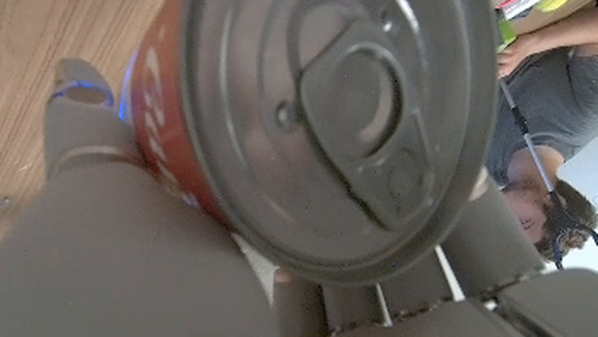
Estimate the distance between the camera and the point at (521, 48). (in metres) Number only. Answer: 1.2
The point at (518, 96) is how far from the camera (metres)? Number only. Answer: 1.4
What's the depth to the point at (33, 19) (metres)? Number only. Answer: 0.3
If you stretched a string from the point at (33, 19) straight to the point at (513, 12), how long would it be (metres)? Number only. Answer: 0.9
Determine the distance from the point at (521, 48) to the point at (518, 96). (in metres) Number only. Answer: 0.3
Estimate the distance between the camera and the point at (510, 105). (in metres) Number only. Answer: 1.4
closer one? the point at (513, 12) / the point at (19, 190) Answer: point at (19, 190)
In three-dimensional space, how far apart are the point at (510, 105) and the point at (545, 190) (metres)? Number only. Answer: 0.3
